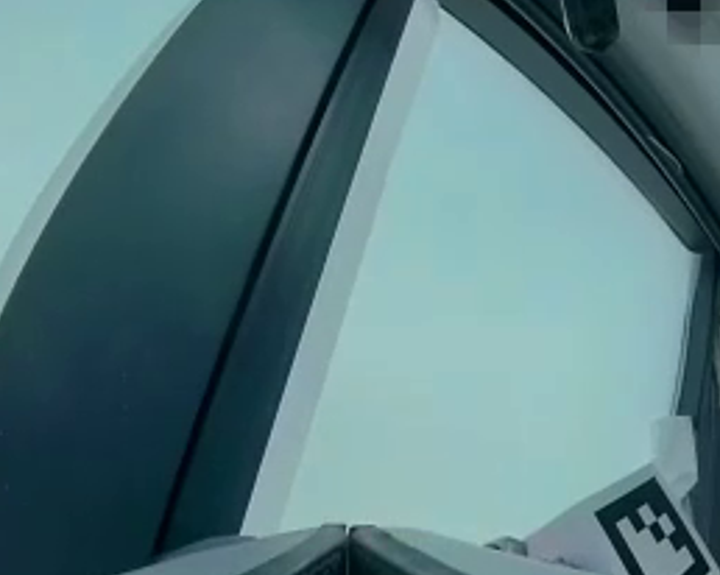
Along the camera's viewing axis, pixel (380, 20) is 280 mm out.
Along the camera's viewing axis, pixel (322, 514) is 359 mm out.
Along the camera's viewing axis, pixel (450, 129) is 478 mm out.
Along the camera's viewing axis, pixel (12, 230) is 254 mm out.
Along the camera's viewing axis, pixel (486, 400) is 459 mm out.
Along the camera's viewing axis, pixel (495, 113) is 515 mm out.
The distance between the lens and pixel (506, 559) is 81 mm.
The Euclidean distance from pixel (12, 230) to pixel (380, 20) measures 307 mm.
